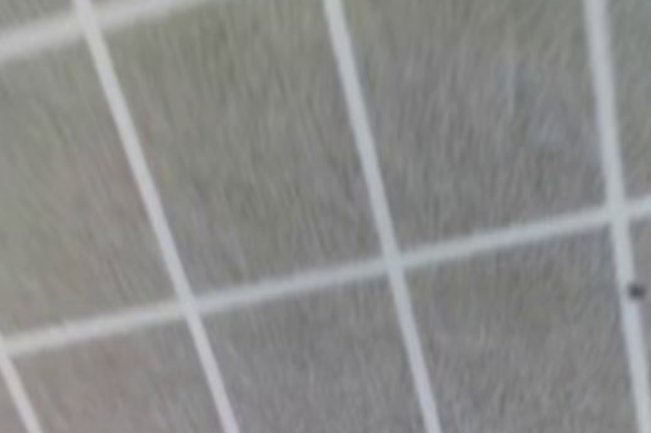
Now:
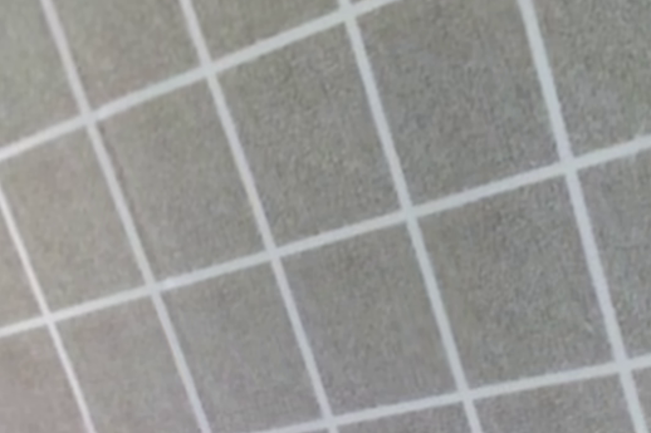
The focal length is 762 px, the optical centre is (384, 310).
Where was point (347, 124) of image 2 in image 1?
out of view
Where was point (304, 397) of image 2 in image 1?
out of view
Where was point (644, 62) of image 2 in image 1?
out of view
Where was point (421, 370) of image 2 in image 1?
[126, 273]
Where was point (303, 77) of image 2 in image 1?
out of view
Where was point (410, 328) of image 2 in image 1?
[106, 212]
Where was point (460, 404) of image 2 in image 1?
[183, 320]
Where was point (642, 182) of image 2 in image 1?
[421, 6]
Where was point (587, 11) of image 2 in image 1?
out of view
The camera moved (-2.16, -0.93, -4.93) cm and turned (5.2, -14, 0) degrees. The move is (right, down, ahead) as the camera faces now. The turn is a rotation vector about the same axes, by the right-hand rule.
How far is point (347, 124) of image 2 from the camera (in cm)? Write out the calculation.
Same point in image 1: out of view, so can't triangulate
Depth by eye ≈ 18.9 cm
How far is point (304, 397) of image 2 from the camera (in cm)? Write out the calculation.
Same point in image 1: out of view, so can't triangulate
Depth by eye ≈ 21.0 cm
